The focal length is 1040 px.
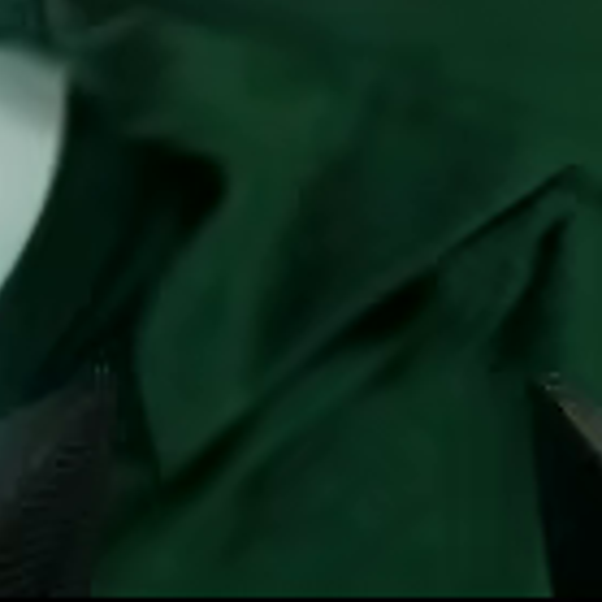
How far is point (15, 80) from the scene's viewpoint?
1.026 feet

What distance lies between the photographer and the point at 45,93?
1.038ft

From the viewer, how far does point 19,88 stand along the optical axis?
313mm

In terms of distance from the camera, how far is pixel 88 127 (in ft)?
1.042
